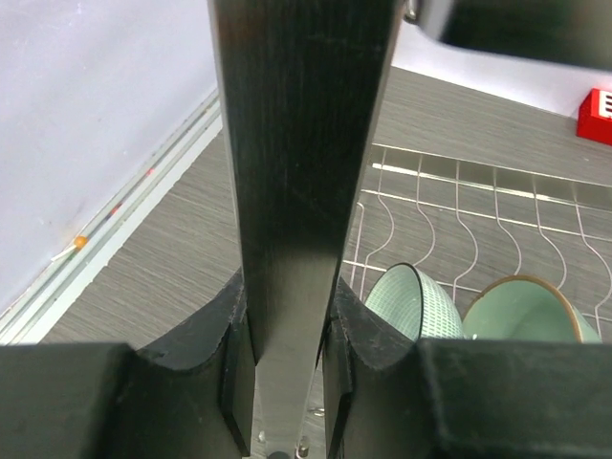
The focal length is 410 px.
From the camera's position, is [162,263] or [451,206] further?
[451,206]

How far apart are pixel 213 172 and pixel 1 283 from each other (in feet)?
0.792

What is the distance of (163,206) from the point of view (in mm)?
443

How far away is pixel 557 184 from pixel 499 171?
2.60 inches

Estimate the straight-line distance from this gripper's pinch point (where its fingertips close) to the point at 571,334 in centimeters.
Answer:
19.8

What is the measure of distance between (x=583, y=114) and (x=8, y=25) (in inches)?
24.59

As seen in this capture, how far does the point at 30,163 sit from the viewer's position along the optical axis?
380 mm

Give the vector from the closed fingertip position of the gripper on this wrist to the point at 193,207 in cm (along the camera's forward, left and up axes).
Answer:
(29.5, 11.5, 4.3)

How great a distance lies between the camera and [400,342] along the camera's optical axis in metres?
0.081

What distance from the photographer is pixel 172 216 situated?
43.6cm

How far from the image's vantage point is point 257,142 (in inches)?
2.37

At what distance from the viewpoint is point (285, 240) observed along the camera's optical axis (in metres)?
0.079

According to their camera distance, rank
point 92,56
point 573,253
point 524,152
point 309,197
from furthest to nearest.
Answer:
point 524,152 > point 573,253 > point 92,56 > point 309,197

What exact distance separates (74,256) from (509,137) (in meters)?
0.533

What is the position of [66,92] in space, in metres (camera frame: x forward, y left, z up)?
(0.387, 0.229, 0.131)

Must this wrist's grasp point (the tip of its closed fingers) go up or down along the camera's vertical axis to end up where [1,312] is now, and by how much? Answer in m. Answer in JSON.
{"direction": "down", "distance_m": 0.061}

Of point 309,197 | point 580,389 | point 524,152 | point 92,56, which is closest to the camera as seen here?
point 580,389

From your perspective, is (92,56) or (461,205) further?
(461,205)

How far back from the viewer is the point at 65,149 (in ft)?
1.357

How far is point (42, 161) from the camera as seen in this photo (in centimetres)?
39.3

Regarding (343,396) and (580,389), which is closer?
(580,389)

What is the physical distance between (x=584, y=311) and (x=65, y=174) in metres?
0.532

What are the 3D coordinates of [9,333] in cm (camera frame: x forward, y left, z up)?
(36.4, 27.0, -9.4)

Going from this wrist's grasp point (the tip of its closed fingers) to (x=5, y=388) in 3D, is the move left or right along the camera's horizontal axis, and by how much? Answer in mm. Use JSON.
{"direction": "left", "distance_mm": 17}

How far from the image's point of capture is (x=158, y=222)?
0.431 metres

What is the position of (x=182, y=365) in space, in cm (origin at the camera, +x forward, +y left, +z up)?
(6.4, 2.0, -2.1)

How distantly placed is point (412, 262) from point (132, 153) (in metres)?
0.359
